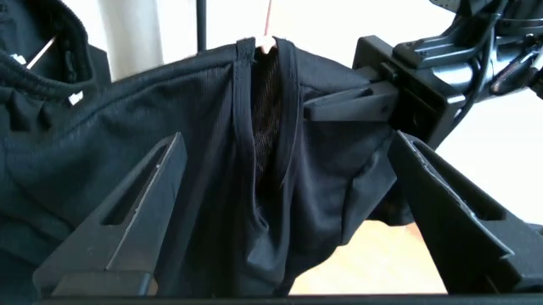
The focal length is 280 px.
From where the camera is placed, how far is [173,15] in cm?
64.5

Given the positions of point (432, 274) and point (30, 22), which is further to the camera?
point (432, 274)

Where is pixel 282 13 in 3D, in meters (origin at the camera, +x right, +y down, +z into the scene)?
(0.045, -0.438, 0.863)

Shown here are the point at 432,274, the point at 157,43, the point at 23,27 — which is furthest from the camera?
the point at 432,274

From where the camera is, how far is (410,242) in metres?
1.440

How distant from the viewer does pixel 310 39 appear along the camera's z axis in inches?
40.24

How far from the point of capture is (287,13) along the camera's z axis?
0.877m

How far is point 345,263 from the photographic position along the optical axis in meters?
1.292

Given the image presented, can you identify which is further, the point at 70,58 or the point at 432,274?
the point at 432,274

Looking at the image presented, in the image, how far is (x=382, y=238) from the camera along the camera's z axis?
143.5cm

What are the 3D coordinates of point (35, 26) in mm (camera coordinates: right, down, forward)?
(-333, -180, 392)

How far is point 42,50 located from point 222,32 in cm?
47.6

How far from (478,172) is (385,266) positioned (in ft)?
1.985

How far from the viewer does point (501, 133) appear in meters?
1.110

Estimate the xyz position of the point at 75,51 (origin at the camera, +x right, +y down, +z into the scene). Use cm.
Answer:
(-28.9, -15.3, 41.2)

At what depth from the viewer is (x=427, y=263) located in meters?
1.354

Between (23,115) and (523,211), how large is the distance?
5.496 feet

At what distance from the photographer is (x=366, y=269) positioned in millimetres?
1282

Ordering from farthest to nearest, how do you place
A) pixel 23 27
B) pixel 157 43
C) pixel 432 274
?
1. pixel 432 274
2. pixel 157 43
3. pixel 23 27

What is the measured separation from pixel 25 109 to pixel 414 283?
1494 mm

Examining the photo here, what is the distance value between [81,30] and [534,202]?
1.628 m

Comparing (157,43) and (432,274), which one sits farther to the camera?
(432,274)

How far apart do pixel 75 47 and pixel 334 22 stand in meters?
0.891
